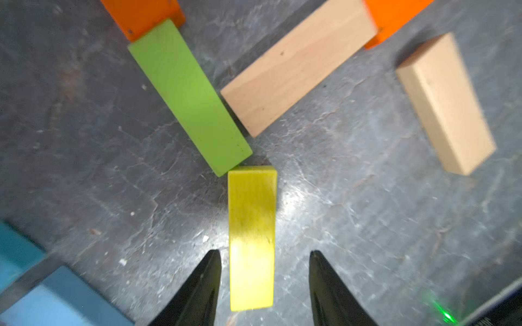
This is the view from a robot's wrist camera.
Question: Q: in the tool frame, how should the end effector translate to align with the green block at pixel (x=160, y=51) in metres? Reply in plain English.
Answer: Slide 0.05m left and 0.09m up.

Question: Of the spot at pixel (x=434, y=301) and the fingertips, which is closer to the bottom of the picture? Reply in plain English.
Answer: The spot at pixel (x=434, y=301) is nearer the bottom of the picture than the fingertips.

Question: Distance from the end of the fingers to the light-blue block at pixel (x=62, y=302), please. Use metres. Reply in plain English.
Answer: Roughly 0.11m.

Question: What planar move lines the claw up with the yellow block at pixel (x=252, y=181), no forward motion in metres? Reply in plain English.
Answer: 0.01m left and 0.03m up, then it's aligned.

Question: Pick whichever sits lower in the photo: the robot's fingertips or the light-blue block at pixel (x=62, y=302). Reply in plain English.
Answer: In the photo, the light-blue block at pixel (x=62, y=302) appears lower than the robot's fingertips.

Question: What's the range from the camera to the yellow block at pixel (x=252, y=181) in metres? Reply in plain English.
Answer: The depth is 0.11m.

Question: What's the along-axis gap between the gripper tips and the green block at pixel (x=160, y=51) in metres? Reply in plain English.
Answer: Around 0.04m forward.

